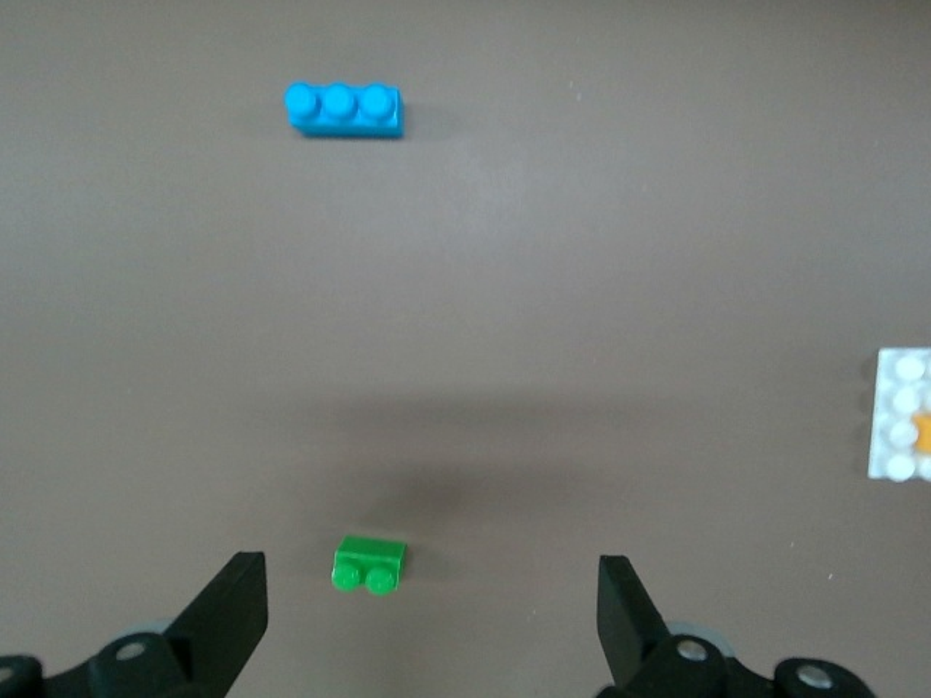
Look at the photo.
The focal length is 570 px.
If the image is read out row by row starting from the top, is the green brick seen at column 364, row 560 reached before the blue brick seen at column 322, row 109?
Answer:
No
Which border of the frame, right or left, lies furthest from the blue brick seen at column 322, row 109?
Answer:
Right
